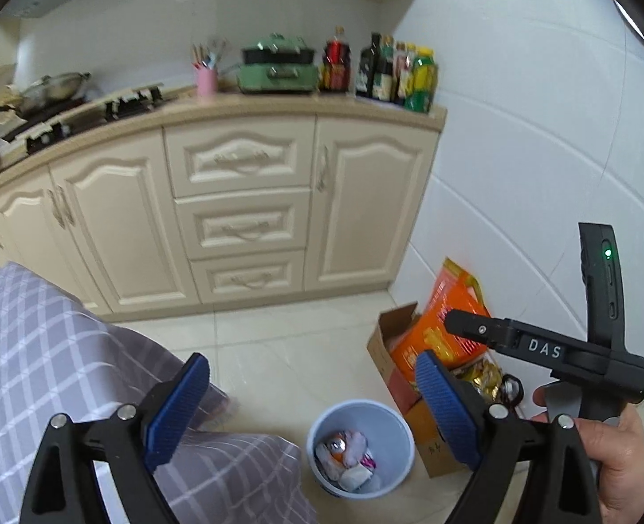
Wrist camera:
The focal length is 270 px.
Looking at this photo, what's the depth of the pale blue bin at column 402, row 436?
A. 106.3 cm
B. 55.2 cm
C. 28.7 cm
B. 55.2 cm
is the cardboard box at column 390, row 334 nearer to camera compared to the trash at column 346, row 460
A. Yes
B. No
B. No
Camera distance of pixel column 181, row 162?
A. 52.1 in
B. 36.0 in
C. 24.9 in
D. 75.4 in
C. 24.9 in
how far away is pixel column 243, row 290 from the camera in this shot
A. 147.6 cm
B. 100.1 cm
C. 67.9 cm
B. 100.1 cm
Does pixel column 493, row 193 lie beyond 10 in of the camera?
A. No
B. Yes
B. Yes
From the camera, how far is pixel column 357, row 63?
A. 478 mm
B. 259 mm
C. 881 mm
C. 881 mm
